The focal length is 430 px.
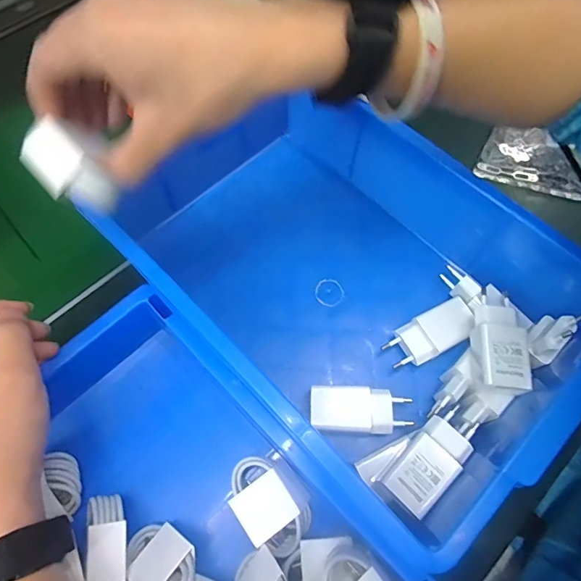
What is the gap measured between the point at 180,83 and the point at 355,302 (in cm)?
24.3

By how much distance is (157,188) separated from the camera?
1.275 feet

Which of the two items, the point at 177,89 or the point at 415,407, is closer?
the point at 177,89

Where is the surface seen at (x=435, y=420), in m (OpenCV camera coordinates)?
(0.105, 0.095, 0.313)

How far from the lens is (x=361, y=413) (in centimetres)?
33.3

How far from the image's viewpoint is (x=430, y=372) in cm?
36.7

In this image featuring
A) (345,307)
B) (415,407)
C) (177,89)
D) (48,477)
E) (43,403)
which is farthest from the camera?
(345,307)

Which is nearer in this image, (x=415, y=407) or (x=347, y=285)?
(x=415, y=407)

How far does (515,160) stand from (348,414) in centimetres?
33.9

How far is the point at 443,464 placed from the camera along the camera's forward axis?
29.6 centimetres

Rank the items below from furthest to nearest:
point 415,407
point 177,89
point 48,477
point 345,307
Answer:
point 345,307
point 415,407
point 48,477
point 177,89

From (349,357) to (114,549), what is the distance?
0.725ft

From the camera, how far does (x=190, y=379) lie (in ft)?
1.16

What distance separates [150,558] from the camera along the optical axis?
10.79 inches

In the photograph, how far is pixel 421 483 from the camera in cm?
29.0

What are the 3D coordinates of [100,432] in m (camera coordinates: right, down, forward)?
(-0.149, 0.111, 0.334)

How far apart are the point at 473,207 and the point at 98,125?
285 mm

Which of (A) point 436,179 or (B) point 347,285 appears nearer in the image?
(A) point 436,179

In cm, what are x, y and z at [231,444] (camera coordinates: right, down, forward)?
(-4.7, 12.2, 33.8)

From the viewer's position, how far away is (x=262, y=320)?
0.39 m

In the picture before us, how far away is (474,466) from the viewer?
0.978 ft

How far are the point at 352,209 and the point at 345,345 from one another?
0.14 meters

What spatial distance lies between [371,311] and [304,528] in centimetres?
18.6
